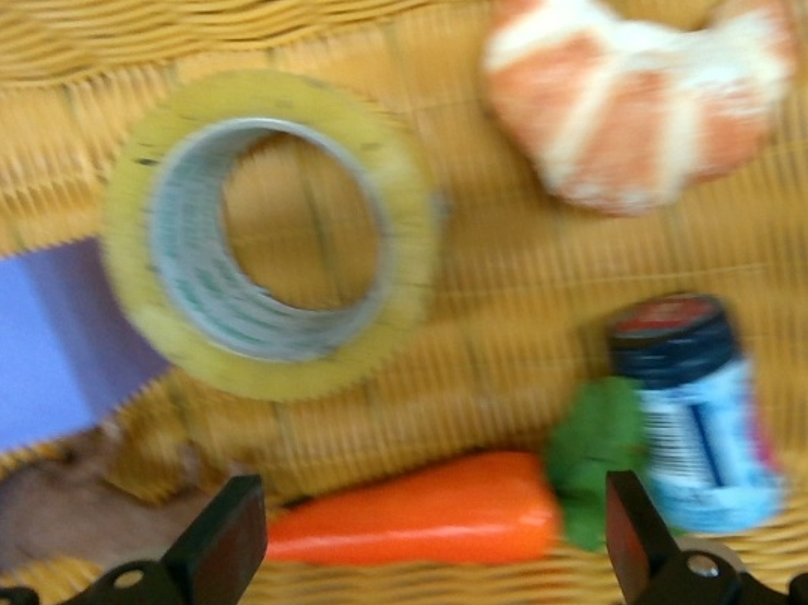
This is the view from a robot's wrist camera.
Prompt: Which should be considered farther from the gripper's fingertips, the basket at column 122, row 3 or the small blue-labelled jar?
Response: The basket.

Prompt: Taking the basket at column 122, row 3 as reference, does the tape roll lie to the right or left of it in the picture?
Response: Right.

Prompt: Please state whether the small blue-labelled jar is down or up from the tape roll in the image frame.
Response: Down.

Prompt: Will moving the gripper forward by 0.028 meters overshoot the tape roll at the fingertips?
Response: No.

